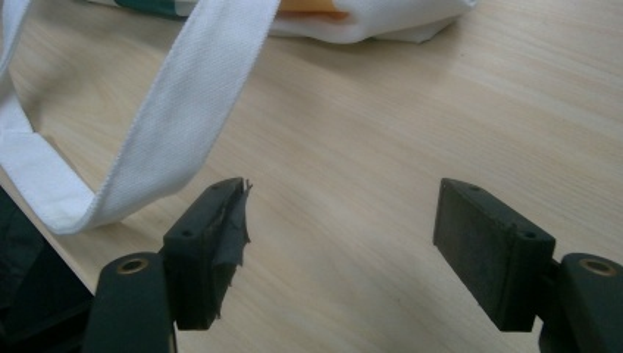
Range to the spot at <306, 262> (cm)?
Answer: About 14.0 cm.
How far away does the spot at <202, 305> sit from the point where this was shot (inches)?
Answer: 2.8 in from the camera.
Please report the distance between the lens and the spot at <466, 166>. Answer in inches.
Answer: The spot at <466, 166> sits about 5.9 in away.
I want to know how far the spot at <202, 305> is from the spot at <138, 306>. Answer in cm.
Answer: Somewhere around 1.6 cm.
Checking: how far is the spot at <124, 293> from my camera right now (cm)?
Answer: Estimated at 6.0 cm.
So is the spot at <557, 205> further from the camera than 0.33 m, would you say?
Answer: nope
